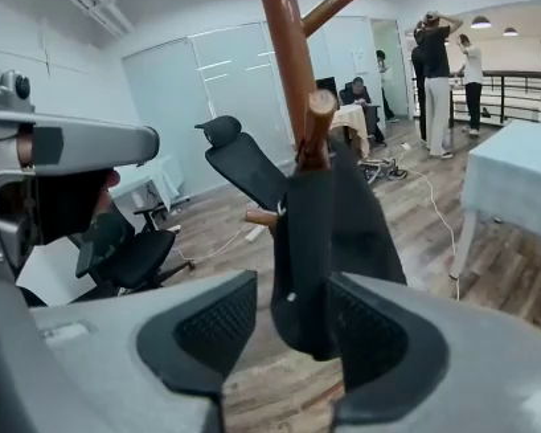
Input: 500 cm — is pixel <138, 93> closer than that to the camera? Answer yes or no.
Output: yes
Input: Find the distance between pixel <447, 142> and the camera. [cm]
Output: Looks like 216 cm.
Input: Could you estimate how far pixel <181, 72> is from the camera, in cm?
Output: Depth: 224 cm.
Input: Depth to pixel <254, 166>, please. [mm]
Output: Maybe 1136 mm.
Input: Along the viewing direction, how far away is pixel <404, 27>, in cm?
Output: Approximately 245 cm.
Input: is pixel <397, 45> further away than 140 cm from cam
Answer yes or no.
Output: yes
